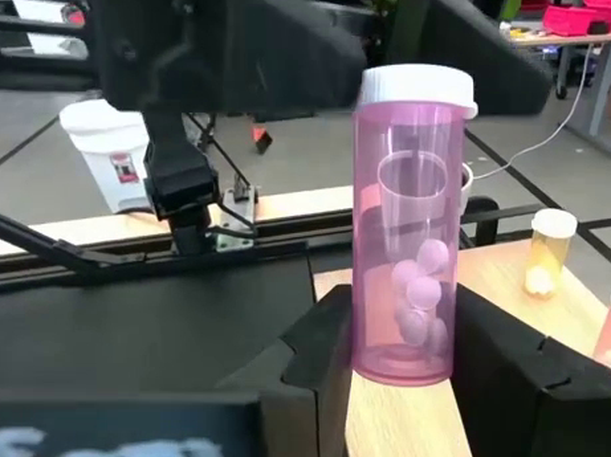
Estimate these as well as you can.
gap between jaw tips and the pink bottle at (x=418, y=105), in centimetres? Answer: The gap is 4.9 centimetres.
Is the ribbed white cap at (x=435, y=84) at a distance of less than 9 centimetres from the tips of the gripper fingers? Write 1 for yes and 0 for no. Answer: 1
